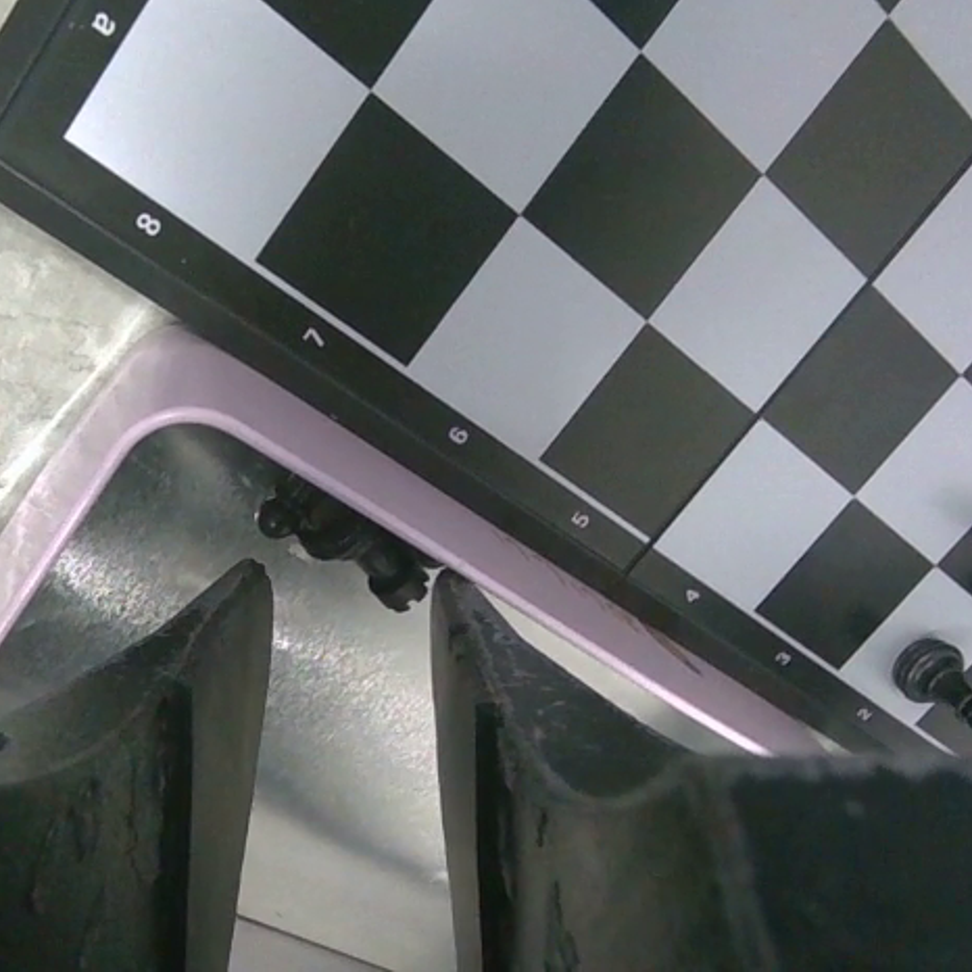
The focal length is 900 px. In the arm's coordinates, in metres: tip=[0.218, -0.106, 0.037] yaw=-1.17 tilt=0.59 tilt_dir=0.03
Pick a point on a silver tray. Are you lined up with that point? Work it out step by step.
Silver tray: pixel (30, 566)
Where the gripper would land: (336, 555)
Offset right in the image ~ -0.047 m
Offset up in the image ~ 0.013 m
Image right, in the arm's axes = (cos(yaw), sin(yaw)) = (cos(-1.17), sin(-1.17)) = (0.390, -0.921)
Image up, in the arm's axes = (-sin(yaw), cos(yaw)) = (0.921, 0.390)
Move = offset right * image right + offset up * image up = -0.047 * (0.390, -0.921) + 0.013 * (0.921, 0.390) = (-0.006, 0.048) m
New position = tip + move = (0.218, -0.106) + (-0.006, 0.048) = (0.212, -0.058) m
Distance to move = sqrt((-0.006)**2 + 0.048**2) = 0.048 m
Lined up (within 0.02 m)? 0.048 >= 0.02, so no
